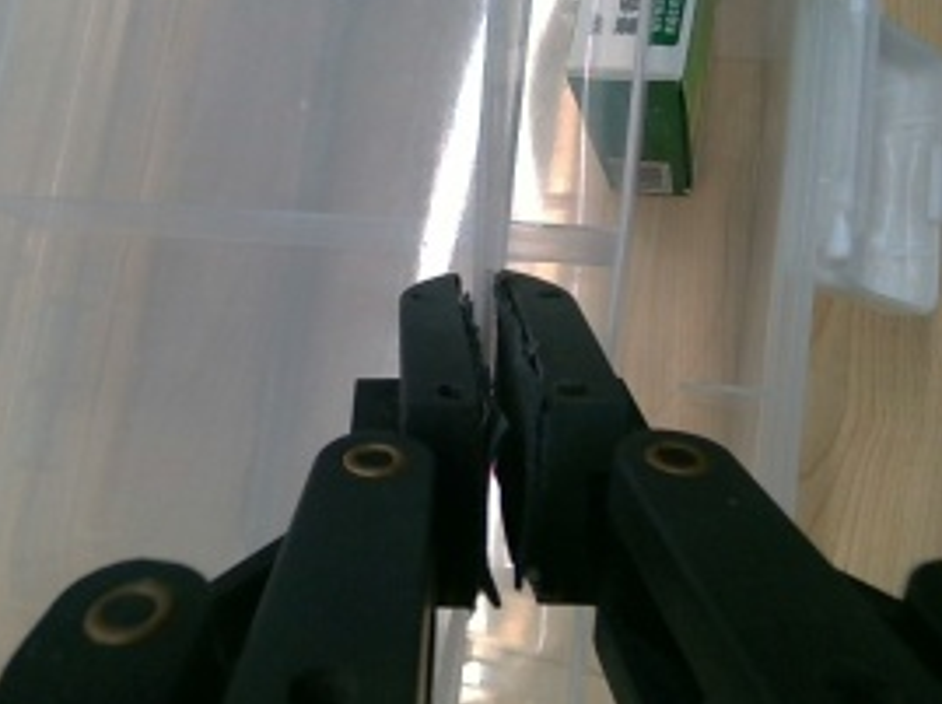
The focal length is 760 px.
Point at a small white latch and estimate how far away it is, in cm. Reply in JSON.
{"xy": [859, 180], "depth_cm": 15.6}
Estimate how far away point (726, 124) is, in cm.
26.2
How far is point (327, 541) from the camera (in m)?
0.063
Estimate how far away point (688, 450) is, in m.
0.072
